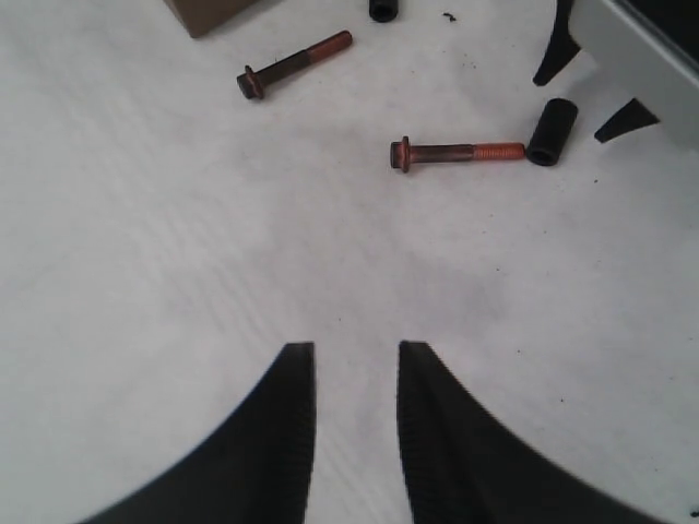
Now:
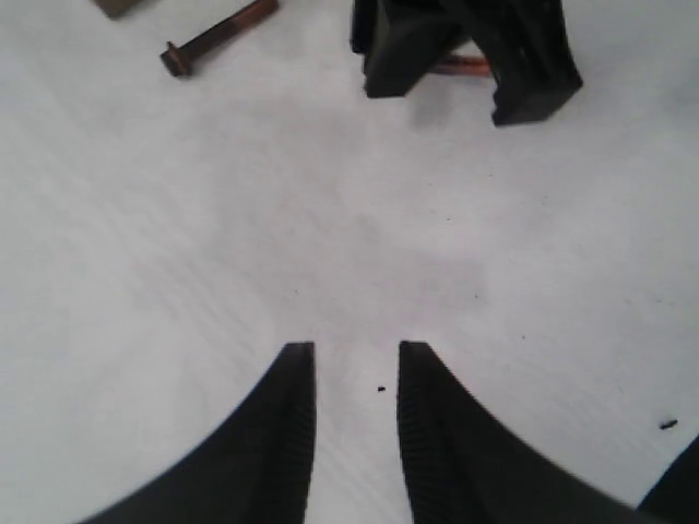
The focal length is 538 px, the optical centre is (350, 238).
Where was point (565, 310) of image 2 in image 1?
[599, 371]
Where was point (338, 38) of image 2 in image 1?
[405, 80]
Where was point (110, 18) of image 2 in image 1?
[194, 38]
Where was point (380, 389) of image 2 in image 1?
hidden
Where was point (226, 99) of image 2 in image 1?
[293, 124]
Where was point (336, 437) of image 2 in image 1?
[358, 464]
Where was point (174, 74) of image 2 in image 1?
[247, 97]
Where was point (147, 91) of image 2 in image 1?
[221, 107]
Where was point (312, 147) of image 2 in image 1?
[369, 179]
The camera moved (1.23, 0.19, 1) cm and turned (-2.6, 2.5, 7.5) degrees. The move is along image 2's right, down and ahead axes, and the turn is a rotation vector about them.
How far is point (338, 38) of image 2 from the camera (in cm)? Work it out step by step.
Same point in image 1: (405, 80)
Lens distortion: small
Without the rotation = (405, 80) rotated by (2.6, -2.5, -7.5) degrees = (359, 49)
Parallax in x = 359 - 338 = 21 px
Pixels from centre = 359 - 350 = 9 px
Depth = (focal length × move right - pixels from centre × move ahead) / parallax = (538 × 1.23 - 9 × 1) / 21 = (661.74 - 9) / 21 = 652.74 / 21 = 31.1 cm
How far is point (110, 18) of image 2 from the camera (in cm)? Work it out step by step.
Same point in image 1: (194, 38)
Lens distortion: small
Without the rotation = (194, 38) rotated by (2.6, -2.5, -7.5) degrees = (138, 31)
Parallax in x = 138 - 110 = 28 px
Pixels from centre = 138 - 350 = -212 px
Depth = (focal length × move right - pixels from centre × move ahead) / parallax = (538 × 1.23 - (-212) × 1) / 28 = (661.74 - (-212)) / 28 = 873.74 / 28 = 31.2 cm
